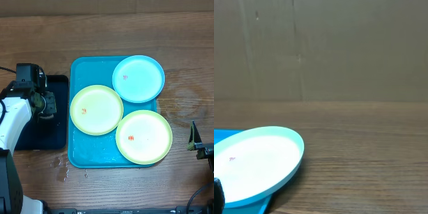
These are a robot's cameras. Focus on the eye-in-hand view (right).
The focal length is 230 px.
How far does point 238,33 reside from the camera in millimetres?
613

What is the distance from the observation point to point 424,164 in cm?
37.0

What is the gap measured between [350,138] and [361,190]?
0.456ft

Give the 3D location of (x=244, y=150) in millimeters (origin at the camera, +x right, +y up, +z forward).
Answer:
(-141, -81, 422)

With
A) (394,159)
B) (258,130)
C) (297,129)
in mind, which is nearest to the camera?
(394,159)

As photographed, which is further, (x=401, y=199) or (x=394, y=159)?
(x=394, y=159)

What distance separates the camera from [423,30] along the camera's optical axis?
1.716ft

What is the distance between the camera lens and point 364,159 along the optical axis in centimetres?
39.2

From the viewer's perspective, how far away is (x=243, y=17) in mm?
594

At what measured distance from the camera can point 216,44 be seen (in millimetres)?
639

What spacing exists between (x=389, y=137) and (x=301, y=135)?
7.12 inches

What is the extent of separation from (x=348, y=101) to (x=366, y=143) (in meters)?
0.20

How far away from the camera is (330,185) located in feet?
1.13

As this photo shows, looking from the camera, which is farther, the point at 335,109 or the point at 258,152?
the point at 335,109

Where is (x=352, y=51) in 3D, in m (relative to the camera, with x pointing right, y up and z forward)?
(0.081, 0.140, 0.575)

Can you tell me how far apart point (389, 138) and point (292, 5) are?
1.287ft

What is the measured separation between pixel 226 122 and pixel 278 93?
0.17 meters

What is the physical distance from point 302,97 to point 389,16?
12.30 inches

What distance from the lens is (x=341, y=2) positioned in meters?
0.53

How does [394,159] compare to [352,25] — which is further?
[352,25]

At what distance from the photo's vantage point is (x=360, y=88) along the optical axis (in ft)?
2.00

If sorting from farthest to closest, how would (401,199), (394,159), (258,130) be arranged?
1. (258,130)
2. (394,159)
3. (401,199)

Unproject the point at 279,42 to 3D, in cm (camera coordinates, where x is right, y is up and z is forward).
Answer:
(-11.0, 16.9, 60.2)
